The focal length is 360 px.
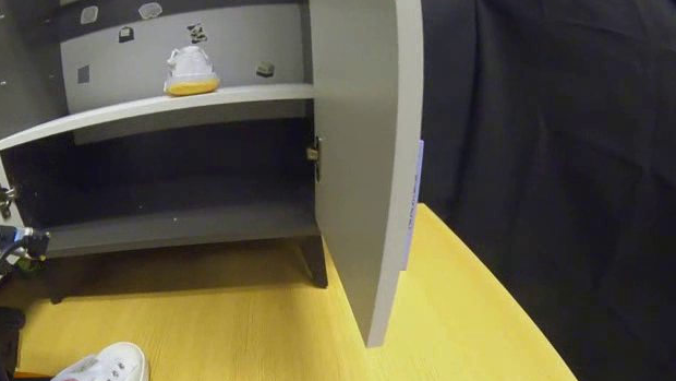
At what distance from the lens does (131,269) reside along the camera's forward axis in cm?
56.0

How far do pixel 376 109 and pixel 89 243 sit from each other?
45.0cm

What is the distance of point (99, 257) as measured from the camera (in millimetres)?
593

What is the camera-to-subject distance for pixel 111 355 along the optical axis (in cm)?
30.7

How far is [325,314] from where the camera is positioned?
0.478 m

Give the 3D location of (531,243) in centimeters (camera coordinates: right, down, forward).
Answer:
(53.0, 12.6, 83.3)

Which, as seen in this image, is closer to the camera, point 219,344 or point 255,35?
point 219,344

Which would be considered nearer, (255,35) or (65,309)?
(65,309)

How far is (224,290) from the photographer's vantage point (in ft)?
1.702

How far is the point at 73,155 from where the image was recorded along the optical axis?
1.979 feet

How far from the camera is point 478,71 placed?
0.941 metres

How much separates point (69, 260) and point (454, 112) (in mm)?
1083

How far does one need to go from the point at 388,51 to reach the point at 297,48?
1.757 ft

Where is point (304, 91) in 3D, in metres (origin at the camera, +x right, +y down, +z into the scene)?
(-0.036, -0.142, 0.420)

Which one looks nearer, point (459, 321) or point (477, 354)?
point (477, 354)

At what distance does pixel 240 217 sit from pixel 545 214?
74.5 centimetres

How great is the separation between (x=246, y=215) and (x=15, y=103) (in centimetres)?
47.4

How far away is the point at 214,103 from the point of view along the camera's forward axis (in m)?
0.400

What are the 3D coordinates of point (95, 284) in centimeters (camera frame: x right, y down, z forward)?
(-44.1, 17.4, 50.3)

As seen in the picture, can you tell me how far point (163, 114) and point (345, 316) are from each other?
592 mm

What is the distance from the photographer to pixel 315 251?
0.524 m

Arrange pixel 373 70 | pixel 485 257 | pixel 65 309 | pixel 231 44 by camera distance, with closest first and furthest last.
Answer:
pixel 373 70 → pixel 65 309 → pixel 231 44 → pixel 485 257

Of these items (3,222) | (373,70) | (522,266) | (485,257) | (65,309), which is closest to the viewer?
(373,70)
